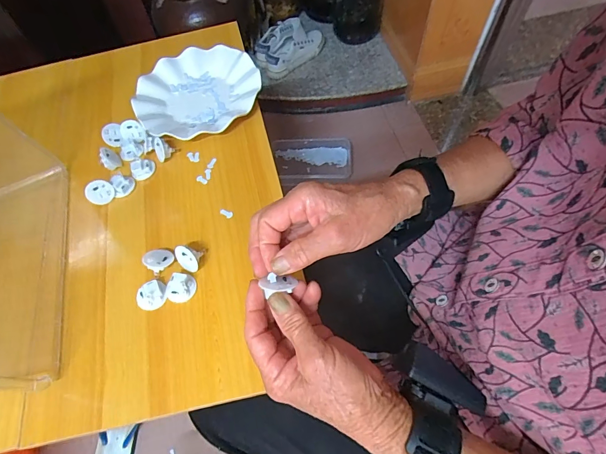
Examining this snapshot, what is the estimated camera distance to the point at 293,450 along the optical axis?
371 millimetres

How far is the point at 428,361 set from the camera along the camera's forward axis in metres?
0.306

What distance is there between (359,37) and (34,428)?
1356 mm

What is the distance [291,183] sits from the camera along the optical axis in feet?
3.483

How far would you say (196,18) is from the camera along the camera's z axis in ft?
3.500

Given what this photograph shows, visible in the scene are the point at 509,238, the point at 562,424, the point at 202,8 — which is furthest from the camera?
the point at 202,8

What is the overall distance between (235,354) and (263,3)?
4.351 feet

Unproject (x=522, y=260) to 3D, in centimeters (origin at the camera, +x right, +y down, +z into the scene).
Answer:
(17.0, 2.6, 29.7)

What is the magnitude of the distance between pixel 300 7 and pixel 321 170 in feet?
2.266

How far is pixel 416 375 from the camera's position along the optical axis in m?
0.295

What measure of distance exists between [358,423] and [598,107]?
0.898 ft

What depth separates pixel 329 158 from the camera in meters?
1.124

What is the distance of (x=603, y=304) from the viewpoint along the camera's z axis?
22.7cm

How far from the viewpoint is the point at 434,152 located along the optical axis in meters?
1.134

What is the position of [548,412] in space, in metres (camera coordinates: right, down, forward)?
(0.170, 0.130, 0.267)

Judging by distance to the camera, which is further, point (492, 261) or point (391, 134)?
point (391, 134)

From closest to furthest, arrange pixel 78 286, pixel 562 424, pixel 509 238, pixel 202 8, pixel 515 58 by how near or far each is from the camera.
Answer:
pixel 562 424 → pixel 509 238 → pixel 78 286 → pixel 202 8 → pixel 515 58

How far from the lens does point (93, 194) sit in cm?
43.7

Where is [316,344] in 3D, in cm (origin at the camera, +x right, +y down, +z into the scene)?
(1.0, 8.9, 27.5)

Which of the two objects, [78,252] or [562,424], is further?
[78,252]

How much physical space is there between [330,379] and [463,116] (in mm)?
1127

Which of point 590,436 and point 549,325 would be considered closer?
point 590,436

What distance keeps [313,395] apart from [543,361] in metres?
0.158
